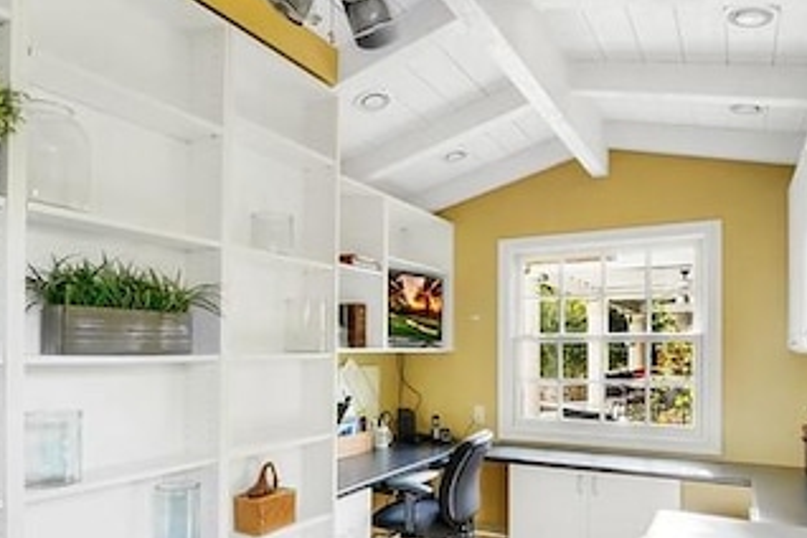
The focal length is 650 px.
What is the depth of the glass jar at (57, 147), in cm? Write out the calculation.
Endpoints: (54, 100), (60, 208)
Real size ≈ 29.2 cm
Apparent size = √((60 − 54)² + (208 − 100)²) = 108 px
Distance = focal length × real size / apparent size = 650 × 29.2 / 108 = 175.7 cm
